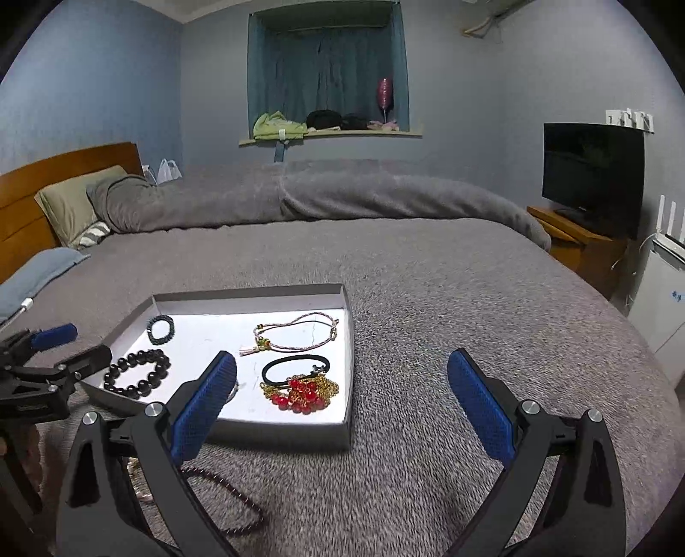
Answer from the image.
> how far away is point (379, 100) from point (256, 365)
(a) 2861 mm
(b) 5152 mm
(a) 2861 mm
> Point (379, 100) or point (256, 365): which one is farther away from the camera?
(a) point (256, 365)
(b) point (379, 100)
(b) point (379, 100)
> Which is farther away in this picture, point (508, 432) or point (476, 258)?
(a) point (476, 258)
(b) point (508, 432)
(a) point (476, 258)
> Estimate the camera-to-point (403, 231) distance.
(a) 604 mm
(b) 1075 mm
(a) 604 mm
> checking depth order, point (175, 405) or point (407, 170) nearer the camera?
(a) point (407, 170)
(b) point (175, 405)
(b) point (175, 405)
